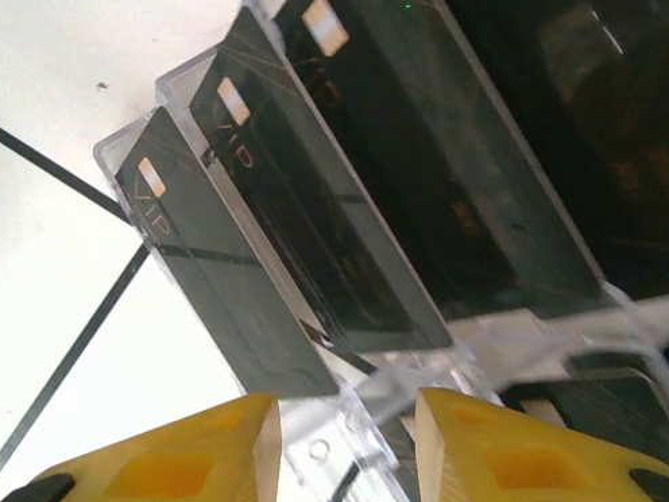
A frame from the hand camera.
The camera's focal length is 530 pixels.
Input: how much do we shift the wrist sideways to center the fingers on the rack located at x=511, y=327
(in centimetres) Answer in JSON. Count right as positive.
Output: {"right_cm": 3.6}
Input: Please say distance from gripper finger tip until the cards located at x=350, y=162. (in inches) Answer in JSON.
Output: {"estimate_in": 2.3}
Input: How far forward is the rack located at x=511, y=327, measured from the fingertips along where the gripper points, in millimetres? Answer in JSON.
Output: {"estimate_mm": 26}
